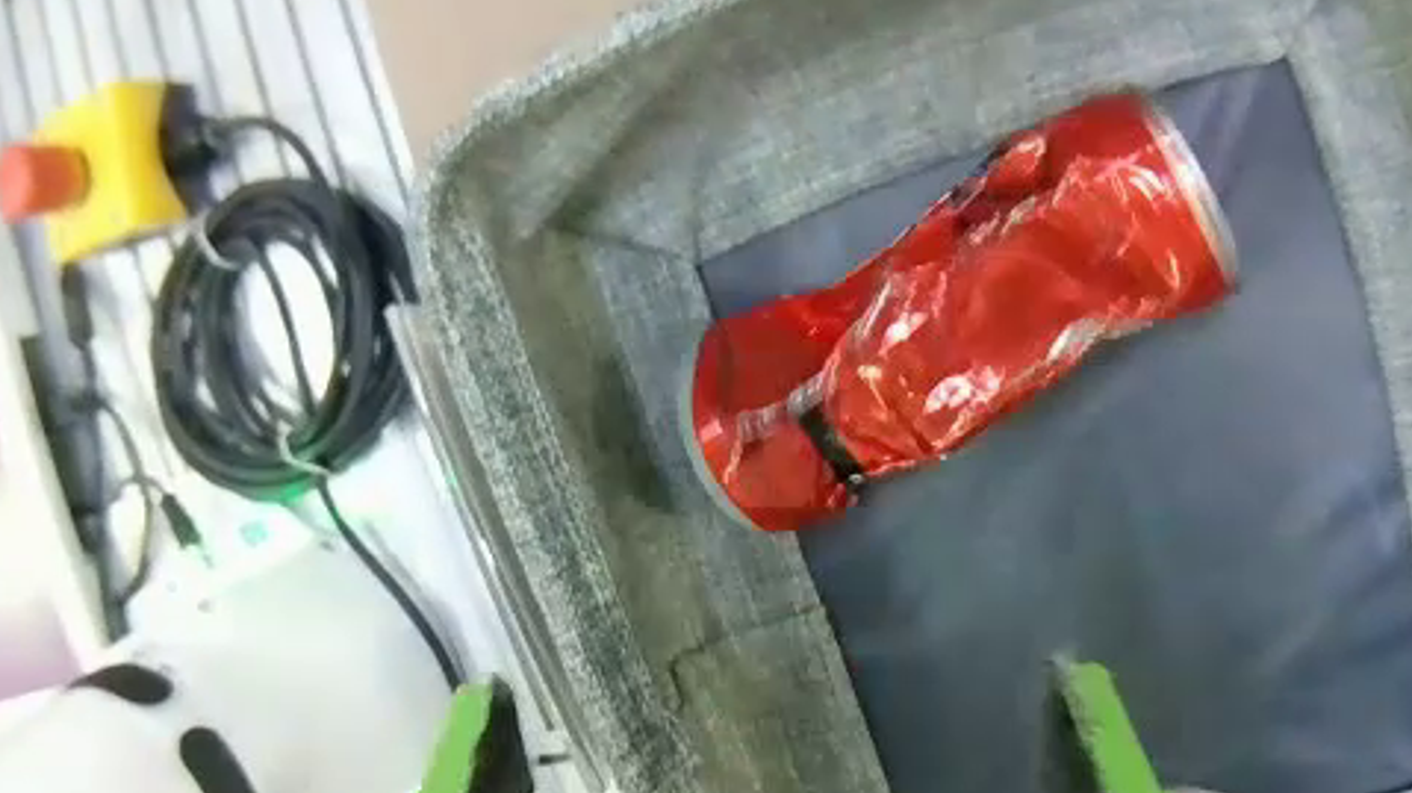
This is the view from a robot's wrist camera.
Q1. the crushed shiny red can at <953, 316> how wide
No need to be exact.
A1. 5 centimetres

Q2. Can u tell how long the crushed shiny red can at <953, 316> is
No need to be exact.
A2. 13 centimetres

